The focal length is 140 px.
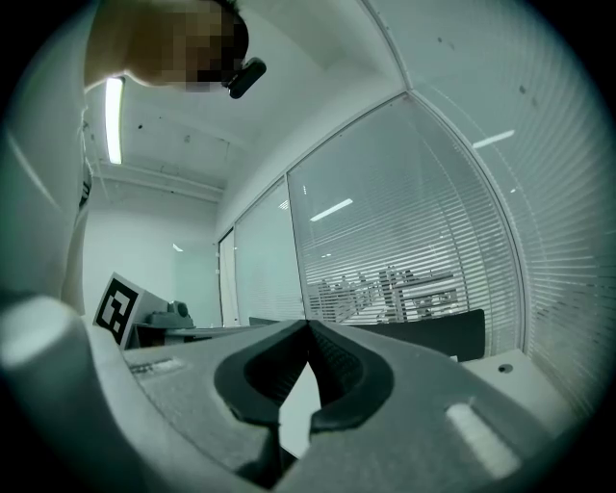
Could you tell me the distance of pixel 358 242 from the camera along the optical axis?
2.658 ft

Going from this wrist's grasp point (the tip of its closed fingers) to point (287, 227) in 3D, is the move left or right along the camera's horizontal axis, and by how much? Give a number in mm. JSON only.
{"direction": "left", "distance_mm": 184}

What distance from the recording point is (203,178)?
2.250 metres

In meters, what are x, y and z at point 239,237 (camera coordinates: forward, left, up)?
(1.845, 0.950, 0.111)

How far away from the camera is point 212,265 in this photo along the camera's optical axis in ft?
7.623

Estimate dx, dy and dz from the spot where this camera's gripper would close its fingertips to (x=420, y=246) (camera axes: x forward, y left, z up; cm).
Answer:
(48.9, -53.2, 4.7)

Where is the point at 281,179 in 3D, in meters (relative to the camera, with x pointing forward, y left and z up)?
(1.371, 0.283, 0.663)

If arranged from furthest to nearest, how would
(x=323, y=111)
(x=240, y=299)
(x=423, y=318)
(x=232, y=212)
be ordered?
(x=232, y=212) → (x=240, y=299) → (x=323, y=111) → (x=423, y=318)

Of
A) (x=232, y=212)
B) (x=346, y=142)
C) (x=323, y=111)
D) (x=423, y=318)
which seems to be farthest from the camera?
(x=232, y=212)

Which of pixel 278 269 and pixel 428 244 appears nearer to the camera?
pixel 428 244

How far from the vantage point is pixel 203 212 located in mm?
2458

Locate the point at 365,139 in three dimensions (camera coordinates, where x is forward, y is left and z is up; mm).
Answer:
(826, -378, 726)

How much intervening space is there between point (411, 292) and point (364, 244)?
0.350 m

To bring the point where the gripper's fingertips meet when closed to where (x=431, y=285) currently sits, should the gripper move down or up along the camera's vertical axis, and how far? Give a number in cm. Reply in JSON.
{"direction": "down", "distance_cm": 13.0}

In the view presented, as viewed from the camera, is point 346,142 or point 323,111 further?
point 323,111

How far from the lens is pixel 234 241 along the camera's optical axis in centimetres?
192.3

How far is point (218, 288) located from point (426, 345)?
110.75 inches

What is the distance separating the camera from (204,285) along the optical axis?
2116mm

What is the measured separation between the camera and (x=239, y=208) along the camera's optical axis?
1.885 m

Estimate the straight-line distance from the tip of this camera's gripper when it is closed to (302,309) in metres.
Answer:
0.980

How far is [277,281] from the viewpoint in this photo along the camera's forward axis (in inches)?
47.84

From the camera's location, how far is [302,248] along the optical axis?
108.3 centimetres

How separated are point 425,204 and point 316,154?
3.039 ft

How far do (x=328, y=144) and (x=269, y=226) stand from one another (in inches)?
35.63

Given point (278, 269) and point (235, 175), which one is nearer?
point (278, 269)

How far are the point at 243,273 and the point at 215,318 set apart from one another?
4.119ft

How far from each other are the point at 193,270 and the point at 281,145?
233.3 cm
